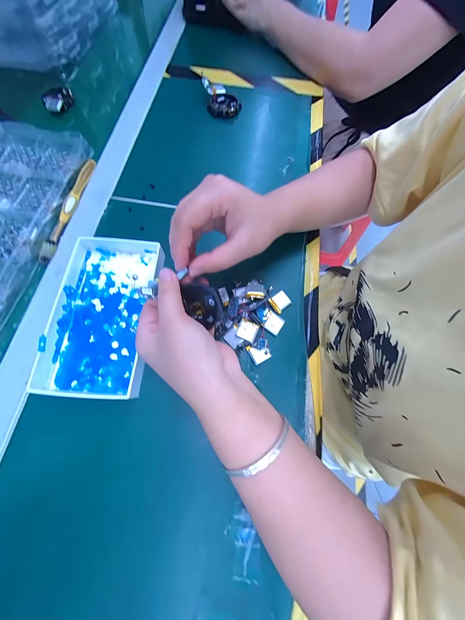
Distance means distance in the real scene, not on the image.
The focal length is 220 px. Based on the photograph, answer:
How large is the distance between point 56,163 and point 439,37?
0.614m

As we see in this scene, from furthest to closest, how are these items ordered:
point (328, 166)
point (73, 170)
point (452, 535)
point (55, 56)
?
1. point (55, 56)
2. point (73, 170)
3. point (328, 166)
4. point (452, 535)

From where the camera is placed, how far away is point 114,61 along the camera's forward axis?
546 millimetres

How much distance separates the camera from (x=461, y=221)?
0.588 ft

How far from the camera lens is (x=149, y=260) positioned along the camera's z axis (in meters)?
0.281

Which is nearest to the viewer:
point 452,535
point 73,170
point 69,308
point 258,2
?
point 452,535

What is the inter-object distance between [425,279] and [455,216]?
5.4 centimetres

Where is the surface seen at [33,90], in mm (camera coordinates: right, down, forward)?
(-385, -425, 432)

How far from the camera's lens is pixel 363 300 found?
0.248 meters

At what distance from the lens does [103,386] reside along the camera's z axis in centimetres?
23.7

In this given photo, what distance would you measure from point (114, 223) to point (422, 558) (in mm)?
441

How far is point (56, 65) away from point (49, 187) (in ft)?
0.902

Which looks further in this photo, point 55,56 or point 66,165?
point 55,56

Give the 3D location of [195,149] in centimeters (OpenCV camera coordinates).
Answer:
(-6.8, -29.3, 40.8)

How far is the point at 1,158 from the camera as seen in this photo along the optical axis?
340 mm

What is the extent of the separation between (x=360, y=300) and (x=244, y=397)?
17.7 centimetres

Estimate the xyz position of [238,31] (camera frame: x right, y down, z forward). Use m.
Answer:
(0.013, -0.598, 0.478)

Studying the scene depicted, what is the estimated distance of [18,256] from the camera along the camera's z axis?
0.278 metres

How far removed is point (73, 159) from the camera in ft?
1.116

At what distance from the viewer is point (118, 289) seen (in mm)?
267

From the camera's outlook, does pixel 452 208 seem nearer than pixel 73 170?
Yes

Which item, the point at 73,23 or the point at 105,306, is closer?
the point at 105,306

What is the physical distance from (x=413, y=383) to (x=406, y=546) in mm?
108
